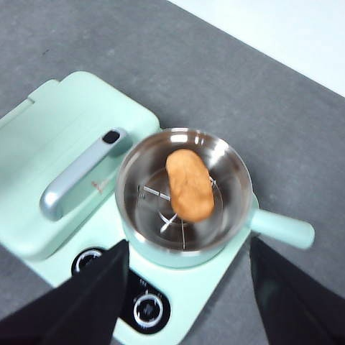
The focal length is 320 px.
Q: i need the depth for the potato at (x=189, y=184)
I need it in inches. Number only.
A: 14.5
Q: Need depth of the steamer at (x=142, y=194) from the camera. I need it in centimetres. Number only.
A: 40.8
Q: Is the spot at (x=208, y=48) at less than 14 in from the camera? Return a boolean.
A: False
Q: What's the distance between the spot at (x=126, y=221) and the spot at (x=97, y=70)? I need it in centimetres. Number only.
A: 38.2
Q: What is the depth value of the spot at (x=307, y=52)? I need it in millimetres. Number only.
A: 623
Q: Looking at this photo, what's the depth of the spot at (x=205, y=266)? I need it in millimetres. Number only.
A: 409
